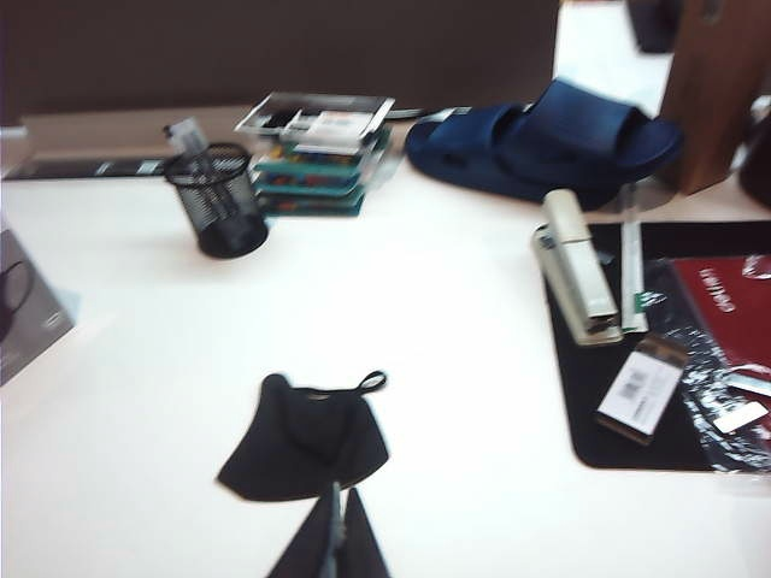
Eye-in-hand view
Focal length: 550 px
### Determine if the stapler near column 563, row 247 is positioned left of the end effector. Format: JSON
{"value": false}

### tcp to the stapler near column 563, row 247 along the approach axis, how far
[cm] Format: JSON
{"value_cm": 38.1}

